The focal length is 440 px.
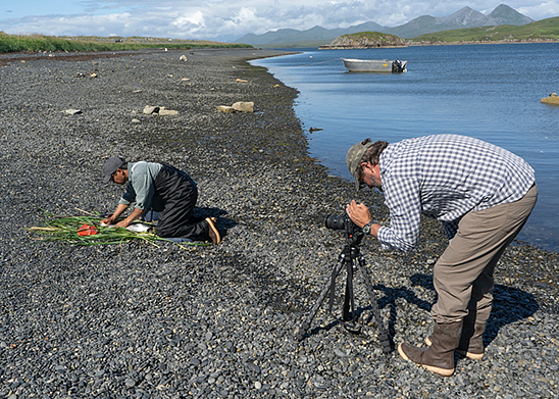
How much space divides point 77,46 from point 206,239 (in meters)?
71.6

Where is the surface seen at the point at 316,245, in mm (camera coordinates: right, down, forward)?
(747, 918, 8829)

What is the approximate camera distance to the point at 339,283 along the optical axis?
7.40 m

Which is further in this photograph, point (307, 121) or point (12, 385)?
point (307, 121)

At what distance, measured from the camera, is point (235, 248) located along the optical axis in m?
8.74

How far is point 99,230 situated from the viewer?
896 centimetres

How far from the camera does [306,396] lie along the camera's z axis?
4.97m

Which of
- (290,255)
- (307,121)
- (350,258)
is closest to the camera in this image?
(350,258)

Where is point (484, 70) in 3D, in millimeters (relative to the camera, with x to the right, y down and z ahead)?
(29822, -18735, 63760)

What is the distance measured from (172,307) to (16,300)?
7.89ft

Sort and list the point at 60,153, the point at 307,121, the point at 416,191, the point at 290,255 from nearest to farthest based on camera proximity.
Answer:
the point at 416,191 → the point at 290,255 → the point at 60,153 → the point at 307,121

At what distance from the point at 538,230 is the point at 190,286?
812cm

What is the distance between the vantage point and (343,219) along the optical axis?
5.23 meters

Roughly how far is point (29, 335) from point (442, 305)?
532 cm

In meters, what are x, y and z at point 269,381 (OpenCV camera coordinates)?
(-0.11, 2.14, 5.21)

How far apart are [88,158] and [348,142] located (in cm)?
1056

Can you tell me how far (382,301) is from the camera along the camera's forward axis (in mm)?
6808

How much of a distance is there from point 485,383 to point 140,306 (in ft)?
15.8

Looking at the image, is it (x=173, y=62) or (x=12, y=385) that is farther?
(x=173, y=62)

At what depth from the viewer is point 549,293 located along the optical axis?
7.02m

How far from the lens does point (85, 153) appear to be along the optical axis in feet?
50.2

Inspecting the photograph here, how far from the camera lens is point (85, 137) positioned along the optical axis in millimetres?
17457

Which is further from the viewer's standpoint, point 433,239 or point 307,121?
point 307,121
